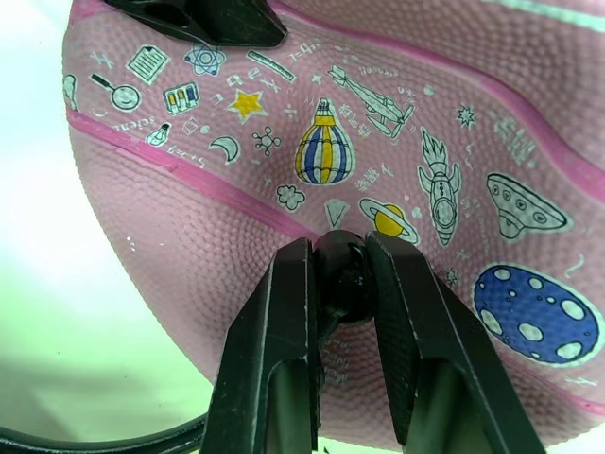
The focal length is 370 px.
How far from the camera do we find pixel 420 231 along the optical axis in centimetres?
10.0

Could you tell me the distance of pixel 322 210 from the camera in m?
0.11

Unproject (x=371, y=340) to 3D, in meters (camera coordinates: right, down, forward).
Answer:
(0.017, 0.029, 0.093)

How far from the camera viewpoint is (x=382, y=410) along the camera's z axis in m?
0.09

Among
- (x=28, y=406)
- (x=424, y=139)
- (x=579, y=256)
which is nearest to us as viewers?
(x=579, y=256)

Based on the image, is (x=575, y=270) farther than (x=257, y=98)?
No

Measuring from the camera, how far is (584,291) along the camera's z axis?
65 mm

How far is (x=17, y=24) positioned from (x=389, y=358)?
0.903ft

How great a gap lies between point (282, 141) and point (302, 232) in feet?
0.09

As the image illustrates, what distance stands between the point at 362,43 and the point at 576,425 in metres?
0.10

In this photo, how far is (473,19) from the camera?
66 millimetres

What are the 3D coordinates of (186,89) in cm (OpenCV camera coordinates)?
(-3.1, -3.7, 10.0)

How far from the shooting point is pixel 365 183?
0.11 meters

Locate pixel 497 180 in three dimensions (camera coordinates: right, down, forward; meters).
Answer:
(0.039, -0.009, 0.075)

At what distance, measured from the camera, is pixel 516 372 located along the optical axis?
0.244ft

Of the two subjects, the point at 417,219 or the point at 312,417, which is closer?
the point at 312,417

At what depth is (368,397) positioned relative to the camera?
0.293ft

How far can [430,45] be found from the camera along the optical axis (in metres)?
0.08

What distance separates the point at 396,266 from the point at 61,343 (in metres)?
0.15

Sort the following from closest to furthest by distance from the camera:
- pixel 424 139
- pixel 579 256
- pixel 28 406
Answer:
pixel 579 256 < pixel 424 139 < pixel 28 406

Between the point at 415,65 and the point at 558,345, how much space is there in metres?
0.07

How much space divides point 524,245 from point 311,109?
65 millimetres

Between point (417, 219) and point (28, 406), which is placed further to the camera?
point (28, 406)
